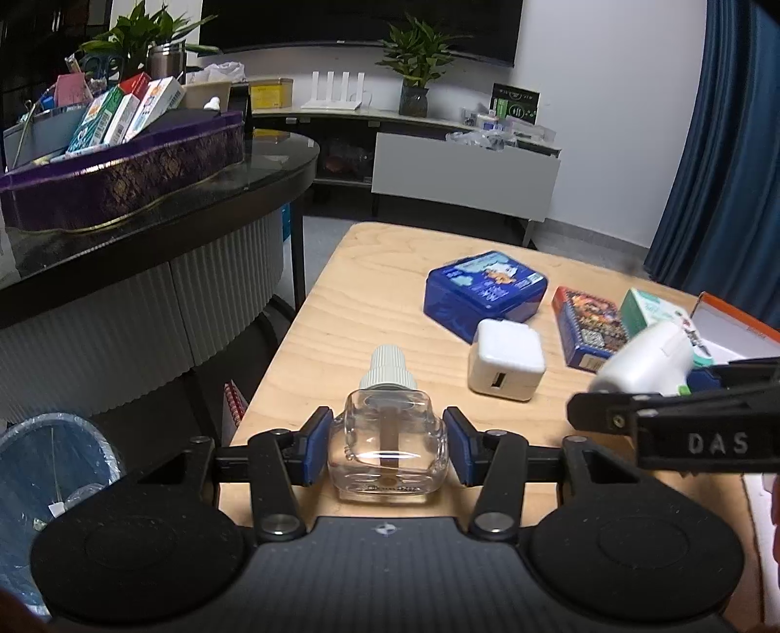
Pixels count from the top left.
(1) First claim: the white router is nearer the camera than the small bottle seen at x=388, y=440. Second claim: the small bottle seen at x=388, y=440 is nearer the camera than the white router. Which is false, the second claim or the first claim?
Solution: The first claim
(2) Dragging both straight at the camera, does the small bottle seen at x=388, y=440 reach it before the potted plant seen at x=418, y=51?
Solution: Yes
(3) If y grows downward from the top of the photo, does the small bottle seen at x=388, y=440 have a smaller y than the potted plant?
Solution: No
